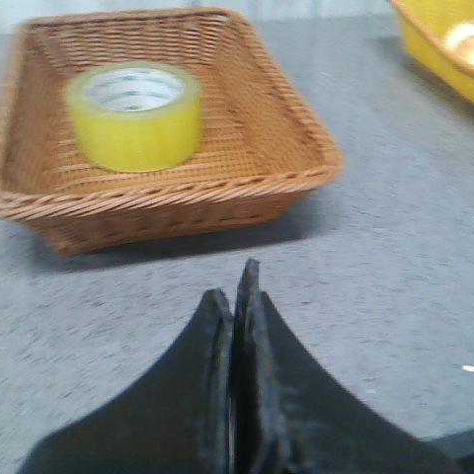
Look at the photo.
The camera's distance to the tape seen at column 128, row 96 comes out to 46 cm.
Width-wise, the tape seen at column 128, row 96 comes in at 10 cm.
